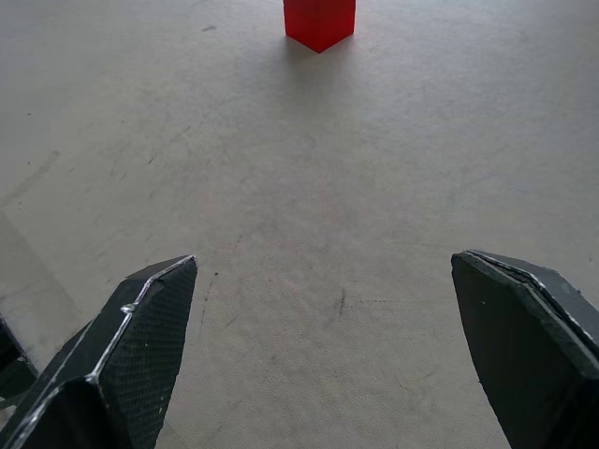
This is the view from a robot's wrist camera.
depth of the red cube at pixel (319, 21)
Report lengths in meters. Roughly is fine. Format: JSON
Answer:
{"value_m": 0.21}
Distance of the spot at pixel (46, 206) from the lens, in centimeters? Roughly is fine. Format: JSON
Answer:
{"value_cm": 17}
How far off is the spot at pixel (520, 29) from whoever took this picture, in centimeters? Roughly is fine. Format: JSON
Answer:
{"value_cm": 22}
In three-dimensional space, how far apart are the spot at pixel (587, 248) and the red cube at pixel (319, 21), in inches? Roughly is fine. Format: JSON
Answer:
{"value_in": 7}
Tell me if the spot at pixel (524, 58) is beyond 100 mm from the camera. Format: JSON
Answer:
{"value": true}
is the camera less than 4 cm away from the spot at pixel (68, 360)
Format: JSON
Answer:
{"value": false}
